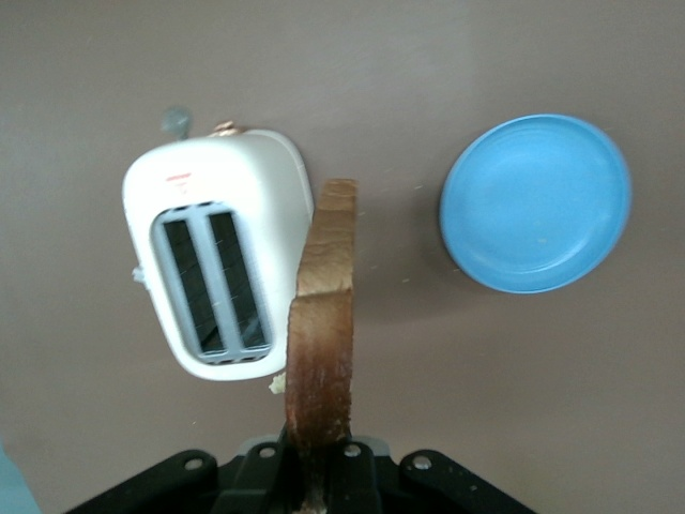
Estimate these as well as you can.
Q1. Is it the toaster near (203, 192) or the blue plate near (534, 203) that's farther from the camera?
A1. The blue plate.

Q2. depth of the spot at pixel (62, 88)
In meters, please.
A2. That's 0.481 m.

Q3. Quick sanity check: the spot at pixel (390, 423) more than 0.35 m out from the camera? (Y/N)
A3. Y

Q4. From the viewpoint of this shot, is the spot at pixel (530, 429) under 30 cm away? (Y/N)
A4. N

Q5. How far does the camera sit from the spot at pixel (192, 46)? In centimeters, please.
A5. About 45.5 cm from the camera.

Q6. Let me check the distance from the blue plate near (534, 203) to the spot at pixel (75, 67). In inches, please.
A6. 21.6 in

